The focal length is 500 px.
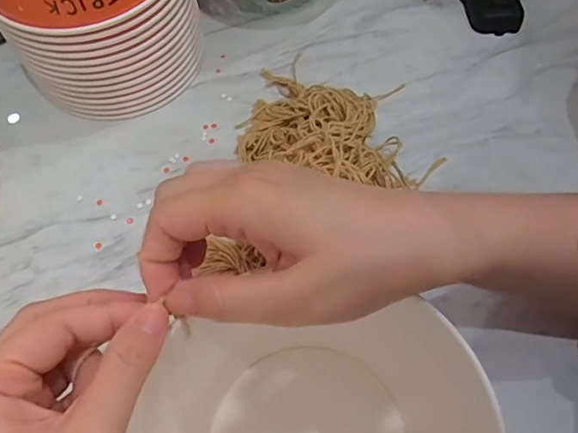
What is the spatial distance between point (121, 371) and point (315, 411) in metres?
0.17

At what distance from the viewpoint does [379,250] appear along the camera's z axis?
0.20 m

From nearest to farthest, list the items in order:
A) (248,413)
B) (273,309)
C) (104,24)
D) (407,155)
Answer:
(273,309)
(248,413)
(104,24)
(407,155)

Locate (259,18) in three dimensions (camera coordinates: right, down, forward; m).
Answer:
(-0.030, -0.202, 0.504)

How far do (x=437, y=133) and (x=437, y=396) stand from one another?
0.23m

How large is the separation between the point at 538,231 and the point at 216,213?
15.8 cm

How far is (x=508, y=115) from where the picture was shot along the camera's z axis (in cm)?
45.2

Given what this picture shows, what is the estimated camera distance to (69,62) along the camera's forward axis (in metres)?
0.40

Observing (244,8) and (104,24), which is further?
(244,8)

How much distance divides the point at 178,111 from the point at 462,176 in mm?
263

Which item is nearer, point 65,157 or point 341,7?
point 65,157

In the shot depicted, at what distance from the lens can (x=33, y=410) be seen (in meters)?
0.19

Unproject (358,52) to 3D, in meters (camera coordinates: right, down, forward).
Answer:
(0.070, -0.164, 0.494)

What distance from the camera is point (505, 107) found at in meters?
0.46

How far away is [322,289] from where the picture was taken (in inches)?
8.00

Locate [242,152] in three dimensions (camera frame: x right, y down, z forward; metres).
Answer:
(-0.041, -0.056, 0.434)

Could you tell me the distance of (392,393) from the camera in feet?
1.13

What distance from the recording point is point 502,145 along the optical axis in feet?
1.42

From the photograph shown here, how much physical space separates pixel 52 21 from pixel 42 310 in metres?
0.23

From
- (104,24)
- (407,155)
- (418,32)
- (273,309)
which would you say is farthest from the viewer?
(418,32)

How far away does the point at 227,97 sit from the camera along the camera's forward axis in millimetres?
471

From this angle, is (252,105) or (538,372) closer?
(538,372)

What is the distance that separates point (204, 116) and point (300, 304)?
0.30 metres
